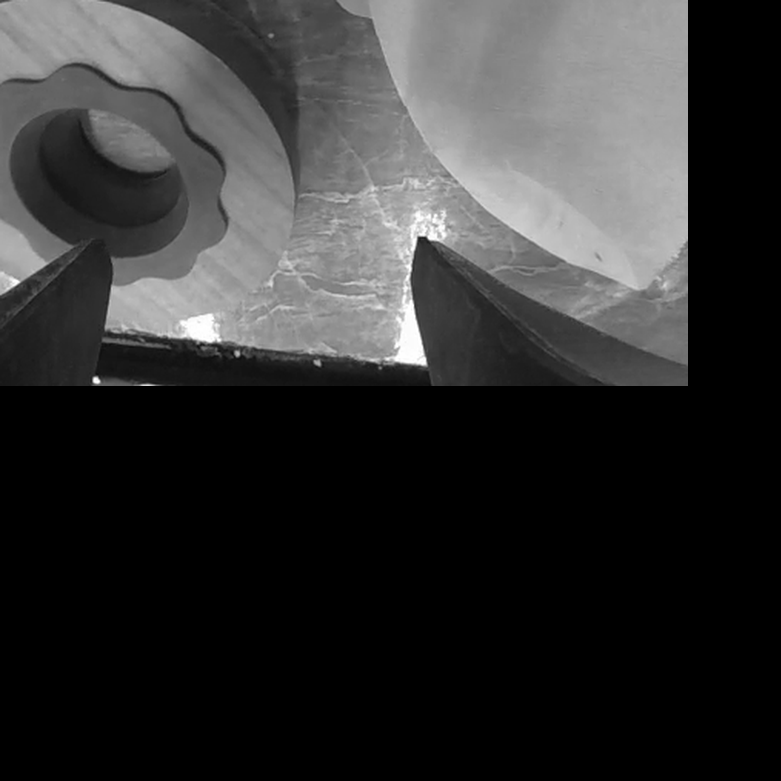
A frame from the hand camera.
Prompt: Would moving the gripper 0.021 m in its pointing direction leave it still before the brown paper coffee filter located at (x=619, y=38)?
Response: yes

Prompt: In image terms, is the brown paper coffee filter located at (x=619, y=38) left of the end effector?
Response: no

